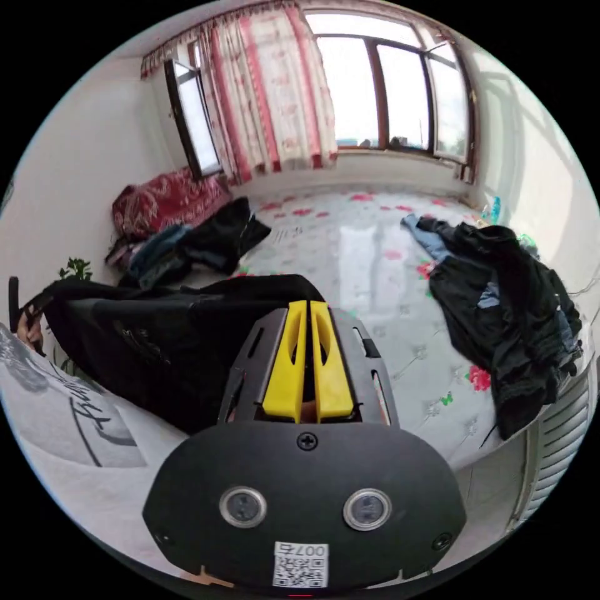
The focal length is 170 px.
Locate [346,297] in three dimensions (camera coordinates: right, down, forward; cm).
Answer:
(15.0, -2.7, 55.3)

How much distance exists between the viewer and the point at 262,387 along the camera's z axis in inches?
2.58

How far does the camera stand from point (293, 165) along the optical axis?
1.382m

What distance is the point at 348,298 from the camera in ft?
1.802

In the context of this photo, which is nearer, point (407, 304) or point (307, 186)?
point (407, 304)

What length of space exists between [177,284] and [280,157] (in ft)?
4.861

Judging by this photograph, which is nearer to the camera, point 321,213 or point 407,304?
point 407,304

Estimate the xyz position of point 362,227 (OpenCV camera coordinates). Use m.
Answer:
(0.351, -0.447, 0.897)

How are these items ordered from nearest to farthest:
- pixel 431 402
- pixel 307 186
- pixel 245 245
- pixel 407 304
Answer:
1. pixel 431 402
2. pixel 407 304
3. pixel 245 245
4. pixel 307 186

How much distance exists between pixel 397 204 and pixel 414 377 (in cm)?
136.1

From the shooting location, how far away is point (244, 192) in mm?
1597

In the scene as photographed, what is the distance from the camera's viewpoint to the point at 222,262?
702 mm

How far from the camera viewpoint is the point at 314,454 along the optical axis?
4.1 centimetres

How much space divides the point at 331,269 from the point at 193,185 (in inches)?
60.99

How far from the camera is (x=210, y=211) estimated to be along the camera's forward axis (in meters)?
1.403

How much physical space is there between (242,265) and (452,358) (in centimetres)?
86.6

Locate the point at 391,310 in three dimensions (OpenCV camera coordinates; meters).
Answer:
(0.280, 0.014, 0.494)

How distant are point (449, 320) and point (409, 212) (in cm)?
101.3

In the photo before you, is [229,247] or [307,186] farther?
[307,186]

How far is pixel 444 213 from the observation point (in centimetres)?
103.0

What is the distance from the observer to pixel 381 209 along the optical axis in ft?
3.554

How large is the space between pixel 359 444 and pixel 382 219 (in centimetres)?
120.8

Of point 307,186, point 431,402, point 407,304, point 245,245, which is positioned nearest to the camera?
point 431,402
